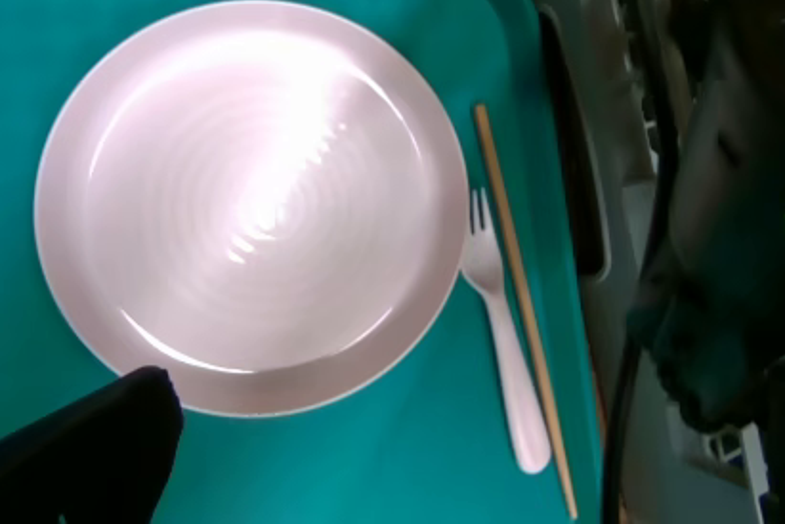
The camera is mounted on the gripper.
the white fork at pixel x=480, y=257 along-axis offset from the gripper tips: 208 millimetres
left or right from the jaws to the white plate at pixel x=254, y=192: left
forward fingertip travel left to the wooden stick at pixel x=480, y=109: 250 millimetres
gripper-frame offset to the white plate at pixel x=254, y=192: left: 103 millimetres, down: 60 millimetres and forward: 187 millimetres
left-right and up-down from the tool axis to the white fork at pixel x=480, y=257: right: 3 millimetres and down: 109 millimetres
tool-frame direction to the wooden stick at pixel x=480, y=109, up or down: down
